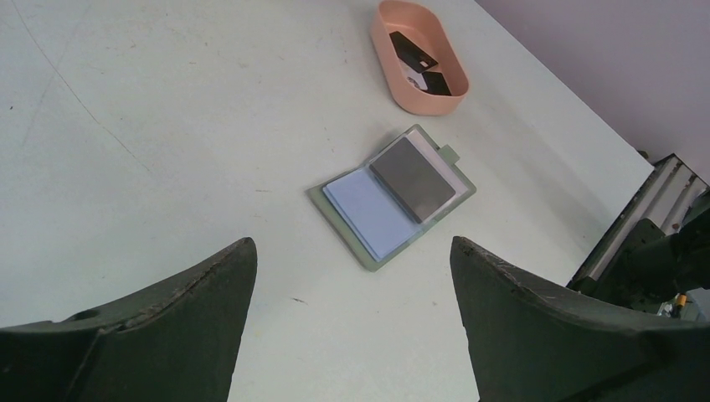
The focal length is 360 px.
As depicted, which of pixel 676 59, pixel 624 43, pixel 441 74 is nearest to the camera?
pixel 441 74

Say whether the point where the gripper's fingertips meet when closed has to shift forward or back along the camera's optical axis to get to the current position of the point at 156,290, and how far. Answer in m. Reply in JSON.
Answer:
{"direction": "back", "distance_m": 0.058}

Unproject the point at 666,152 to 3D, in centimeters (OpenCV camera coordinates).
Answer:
(55.0, -8.8, 63.3)

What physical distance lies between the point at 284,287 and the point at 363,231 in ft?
0.31

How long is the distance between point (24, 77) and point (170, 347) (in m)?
0.41

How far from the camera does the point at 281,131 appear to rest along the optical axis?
400 mm

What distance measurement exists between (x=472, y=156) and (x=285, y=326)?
320 millimetres

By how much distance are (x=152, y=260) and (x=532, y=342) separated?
0.986ft

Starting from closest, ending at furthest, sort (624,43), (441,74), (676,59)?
(441,74)
(676,59)
(624,43)

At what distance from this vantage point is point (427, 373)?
0.32 metres

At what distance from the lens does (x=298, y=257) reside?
1.102 feet

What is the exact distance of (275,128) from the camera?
1.309ft

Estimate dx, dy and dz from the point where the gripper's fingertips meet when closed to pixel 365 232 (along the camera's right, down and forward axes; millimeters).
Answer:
(10, 12, 209)

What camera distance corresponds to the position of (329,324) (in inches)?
12.38

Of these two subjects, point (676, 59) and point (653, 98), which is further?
point (653, 98)

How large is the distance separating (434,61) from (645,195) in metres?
0.38

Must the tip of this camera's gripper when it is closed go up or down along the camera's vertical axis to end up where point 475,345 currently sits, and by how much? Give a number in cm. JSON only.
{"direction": "down", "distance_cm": 3.0}

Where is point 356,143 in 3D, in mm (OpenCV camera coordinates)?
(-1, -69, 424)

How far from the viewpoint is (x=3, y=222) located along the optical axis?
0.28 metres

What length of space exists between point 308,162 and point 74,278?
0.741 ft

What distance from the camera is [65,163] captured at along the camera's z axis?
12.29 inches

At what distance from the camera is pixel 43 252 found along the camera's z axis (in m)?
0.28

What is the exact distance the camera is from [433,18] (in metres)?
0.54

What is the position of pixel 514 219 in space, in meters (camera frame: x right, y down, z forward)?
(0.194, 0.022, 0.442)

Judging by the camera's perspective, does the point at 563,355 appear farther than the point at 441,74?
No

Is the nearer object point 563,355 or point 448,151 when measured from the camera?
point 563,355

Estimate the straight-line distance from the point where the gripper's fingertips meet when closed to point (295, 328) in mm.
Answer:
186
